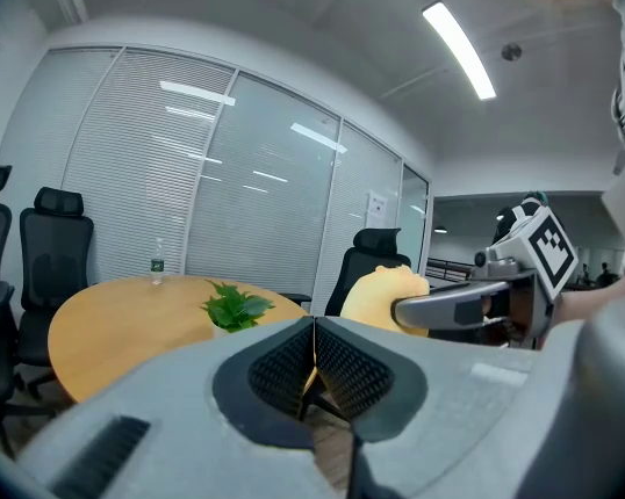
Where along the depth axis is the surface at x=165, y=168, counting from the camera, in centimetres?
Approximately 92.5 centimetres

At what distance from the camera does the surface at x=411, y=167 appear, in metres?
Approximately 2.323 metres

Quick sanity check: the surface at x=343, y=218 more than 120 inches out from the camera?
No

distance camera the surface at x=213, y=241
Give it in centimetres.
Approximately 117.0 centimetres

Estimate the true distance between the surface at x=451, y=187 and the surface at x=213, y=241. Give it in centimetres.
Approximately 356.5 centimetres

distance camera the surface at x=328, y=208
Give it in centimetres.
Approximately 161.2 centimetres

